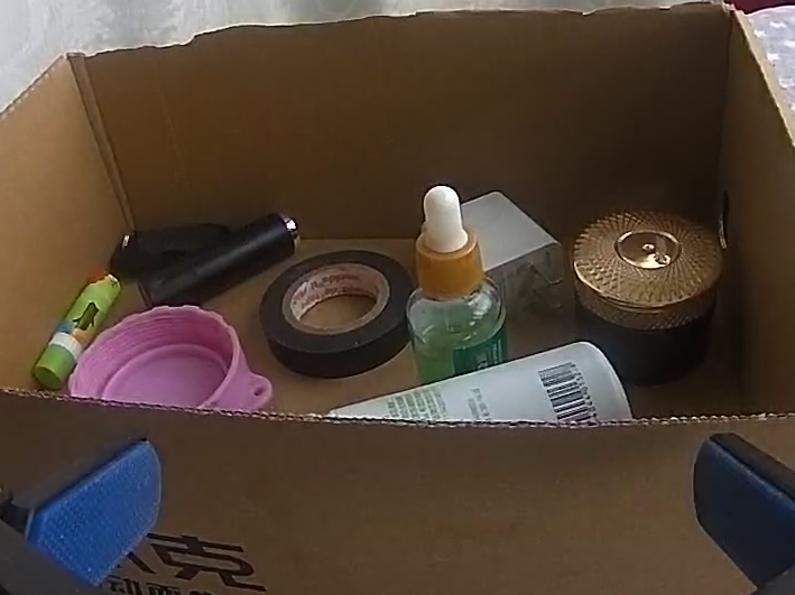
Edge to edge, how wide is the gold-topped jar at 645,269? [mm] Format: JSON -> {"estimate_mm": 48}
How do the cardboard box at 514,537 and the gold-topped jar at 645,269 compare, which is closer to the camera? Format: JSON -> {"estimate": "cardboard box"}
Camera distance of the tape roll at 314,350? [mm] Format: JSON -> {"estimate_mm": 316}
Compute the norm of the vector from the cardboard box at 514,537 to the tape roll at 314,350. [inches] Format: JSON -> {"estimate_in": 6.1}
